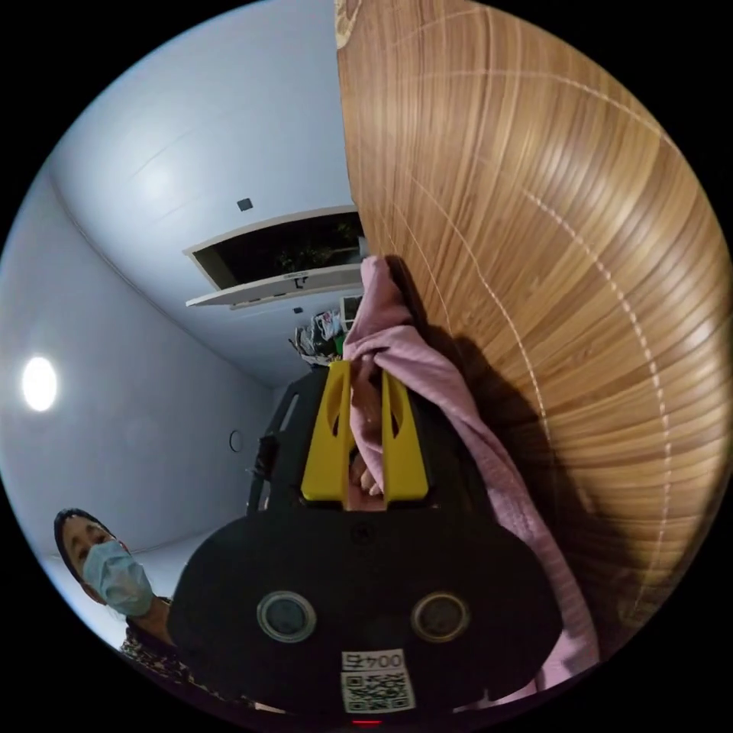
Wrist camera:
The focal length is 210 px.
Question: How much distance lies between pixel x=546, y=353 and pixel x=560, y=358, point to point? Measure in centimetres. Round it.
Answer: About 1 cm

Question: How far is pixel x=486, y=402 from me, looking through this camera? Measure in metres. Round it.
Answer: About 0.16 m

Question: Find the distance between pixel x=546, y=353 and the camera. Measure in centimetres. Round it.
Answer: About 10 cm

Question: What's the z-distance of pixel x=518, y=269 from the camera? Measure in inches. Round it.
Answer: About 4 in

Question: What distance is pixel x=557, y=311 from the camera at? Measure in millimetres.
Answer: About 84 mm

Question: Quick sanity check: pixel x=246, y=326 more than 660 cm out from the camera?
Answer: No

